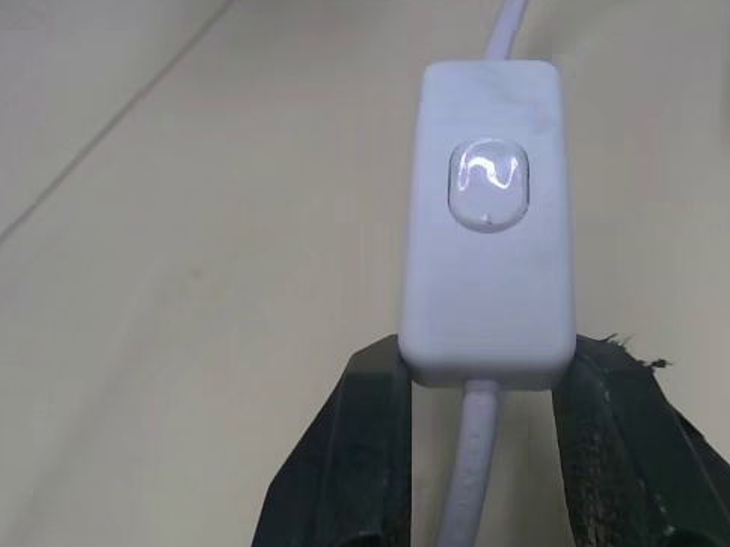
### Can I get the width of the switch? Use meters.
0.012 m

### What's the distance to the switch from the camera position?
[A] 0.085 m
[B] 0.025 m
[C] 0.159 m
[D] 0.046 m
[A] 0.085 m

